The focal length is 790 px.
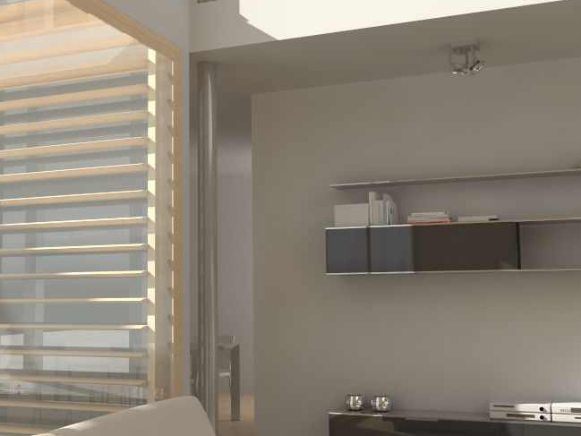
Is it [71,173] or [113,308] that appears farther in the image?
[113,308]

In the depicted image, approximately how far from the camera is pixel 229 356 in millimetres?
8057

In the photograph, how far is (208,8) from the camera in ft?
15.8

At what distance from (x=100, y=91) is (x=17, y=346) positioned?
1.35 metres

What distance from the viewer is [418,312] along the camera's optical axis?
5.32 m

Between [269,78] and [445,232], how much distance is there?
159 cm

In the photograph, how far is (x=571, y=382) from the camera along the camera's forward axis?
4.97 meters

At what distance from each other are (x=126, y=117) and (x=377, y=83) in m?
2.09

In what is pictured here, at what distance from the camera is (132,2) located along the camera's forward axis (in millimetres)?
4225

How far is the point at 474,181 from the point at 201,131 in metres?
1.81

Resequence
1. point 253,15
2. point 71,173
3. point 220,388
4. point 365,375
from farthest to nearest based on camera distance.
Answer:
point 220,388
point 365,375
point 253,15
point 71,173

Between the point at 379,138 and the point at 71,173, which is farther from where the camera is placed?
the point at 379,138

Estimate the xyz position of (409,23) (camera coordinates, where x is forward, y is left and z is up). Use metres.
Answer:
(4.41, -0.65, 1.07)

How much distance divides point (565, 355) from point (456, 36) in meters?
2.07

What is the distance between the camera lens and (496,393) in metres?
5.11

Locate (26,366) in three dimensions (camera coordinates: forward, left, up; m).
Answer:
(3.27, 1.11, -0.62)

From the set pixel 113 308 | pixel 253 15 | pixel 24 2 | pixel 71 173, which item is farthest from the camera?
pixel 253 15

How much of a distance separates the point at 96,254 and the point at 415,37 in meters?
2.23

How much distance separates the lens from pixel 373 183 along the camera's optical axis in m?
5.29

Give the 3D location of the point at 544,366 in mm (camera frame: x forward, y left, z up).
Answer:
(5029, -1581, -926)

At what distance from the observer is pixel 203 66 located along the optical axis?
5005 mm

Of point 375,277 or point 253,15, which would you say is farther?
point 375,277

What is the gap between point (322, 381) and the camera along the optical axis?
551cm
